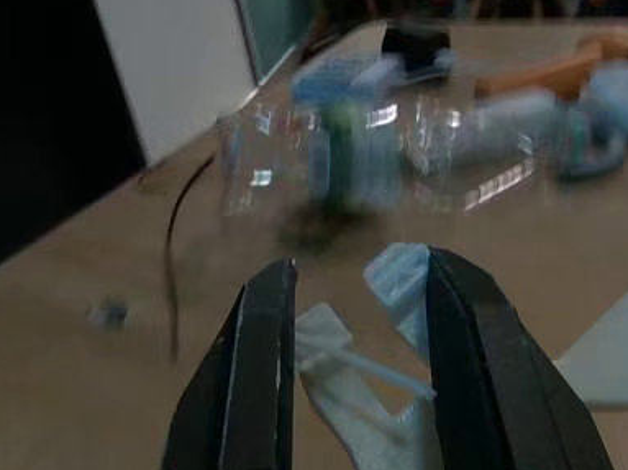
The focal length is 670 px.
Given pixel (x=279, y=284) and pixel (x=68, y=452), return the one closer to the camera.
The closer one is pixel (x=279, y=284).
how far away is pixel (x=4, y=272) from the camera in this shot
38.8 cm or so.
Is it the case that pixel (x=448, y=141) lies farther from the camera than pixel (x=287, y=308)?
Yes.
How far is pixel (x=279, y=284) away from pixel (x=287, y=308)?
They're about 0.5 cm apart.
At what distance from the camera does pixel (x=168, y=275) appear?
Estimated at 35.2 cm.
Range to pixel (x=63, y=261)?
Looks like 38.6 cm.
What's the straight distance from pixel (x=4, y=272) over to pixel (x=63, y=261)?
Close to 3.6 cm.
